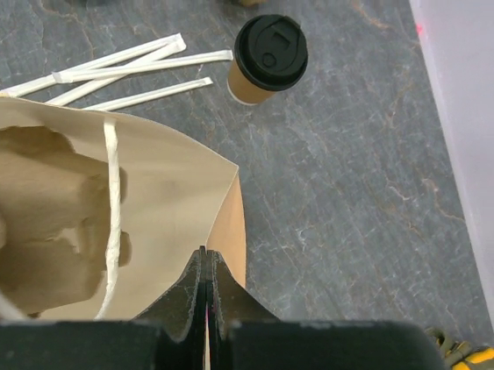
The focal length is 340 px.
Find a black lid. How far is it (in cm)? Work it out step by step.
Pixel: (270, 44)
Edge pixels: (234, 53), (307, 53)
Size in the image = 307 - 234 = 73 px
Real size: about 8.5 cm
Distance = focal length * real size / size in the image = 340 * 8.5 / 73 = 39.6 cm
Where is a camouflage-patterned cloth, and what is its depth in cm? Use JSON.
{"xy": [469, 364], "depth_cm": 49.4}
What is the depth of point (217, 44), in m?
0.480
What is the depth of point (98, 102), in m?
0.436
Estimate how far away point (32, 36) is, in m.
0.423
